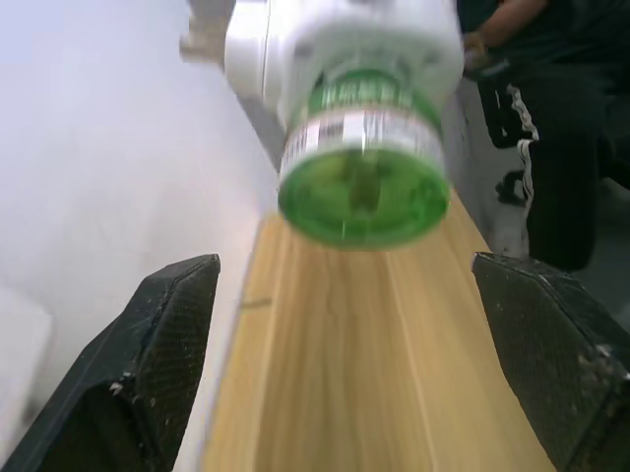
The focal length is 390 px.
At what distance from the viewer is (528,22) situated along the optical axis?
863mm

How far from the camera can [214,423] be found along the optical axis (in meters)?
0.355

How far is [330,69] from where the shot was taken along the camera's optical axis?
0.111 m

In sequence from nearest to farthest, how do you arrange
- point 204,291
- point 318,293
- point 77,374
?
point 77,374, point 204,291, point 318,293

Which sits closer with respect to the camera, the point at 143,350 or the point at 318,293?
the point at 143,350

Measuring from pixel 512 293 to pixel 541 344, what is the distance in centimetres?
1.3

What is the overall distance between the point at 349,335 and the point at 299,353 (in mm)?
54

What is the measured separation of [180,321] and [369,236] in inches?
2.33

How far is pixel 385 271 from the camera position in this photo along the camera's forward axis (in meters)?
0.423

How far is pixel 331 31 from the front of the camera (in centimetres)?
10.6

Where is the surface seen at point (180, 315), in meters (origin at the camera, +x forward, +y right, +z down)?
(0.075, -0.026, 0.016)

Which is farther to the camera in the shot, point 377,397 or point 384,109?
point 377,397

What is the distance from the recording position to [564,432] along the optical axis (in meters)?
0.067

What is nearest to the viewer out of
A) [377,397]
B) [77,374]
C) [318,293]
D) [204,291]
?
[77,374]

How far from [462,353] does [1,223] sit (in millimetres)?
339

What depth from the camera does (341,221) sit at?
11.0cm

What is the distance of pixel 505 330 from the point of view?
0.087 metres

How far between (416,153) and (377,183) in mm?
12

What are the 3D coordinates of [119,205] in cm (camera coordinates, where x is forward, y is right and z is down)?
(34.5, -17.6, -2.7)

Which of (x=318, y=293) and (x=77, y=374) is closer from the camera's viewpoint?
(x=77, y=374)

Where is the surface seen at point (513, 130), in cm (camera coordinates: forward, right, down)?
(90.1, 46.5, -24.5)

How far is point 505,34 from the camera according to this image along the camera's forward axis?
2.882 ft

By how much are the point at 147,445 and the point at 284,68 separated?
100 mm
